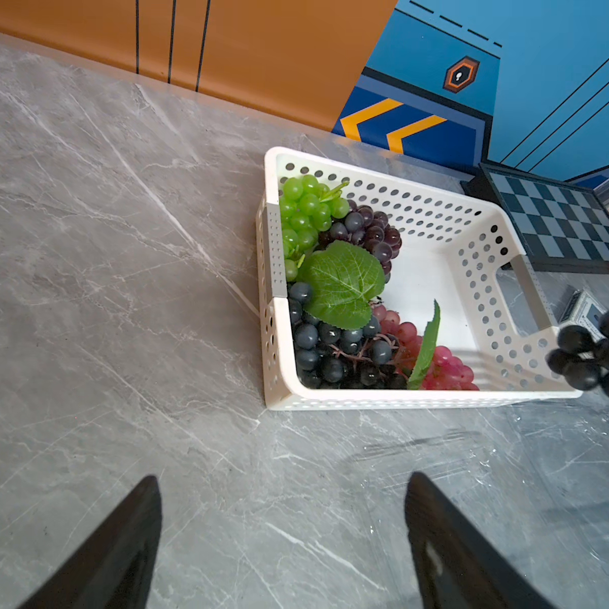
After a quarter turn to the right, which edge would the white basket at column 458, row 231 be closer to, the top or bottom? bottom
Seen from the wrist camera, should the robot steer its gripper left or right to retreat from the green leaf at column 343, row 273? left
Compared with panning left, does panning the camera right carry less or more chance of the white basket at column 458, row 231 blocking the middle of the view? more
